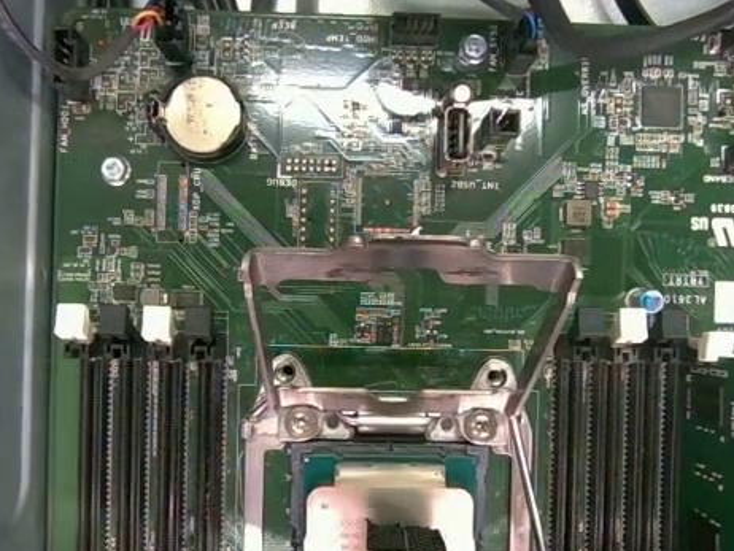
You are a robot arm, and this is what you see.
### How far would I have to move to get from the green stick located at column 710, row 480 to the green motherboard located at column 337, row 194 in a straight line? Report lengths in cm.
11.8

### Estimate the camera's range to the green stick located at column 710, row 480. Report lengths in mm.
150

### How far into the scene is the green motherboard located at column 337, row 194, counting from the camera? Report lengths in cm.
17.1

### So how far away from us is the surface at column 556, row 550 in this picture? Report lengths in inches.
6.5

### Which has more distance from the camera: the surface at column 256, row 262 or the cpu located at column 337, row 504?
cpu located at column 337, row 504

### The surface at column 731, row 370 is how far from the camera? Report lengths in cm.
14.6

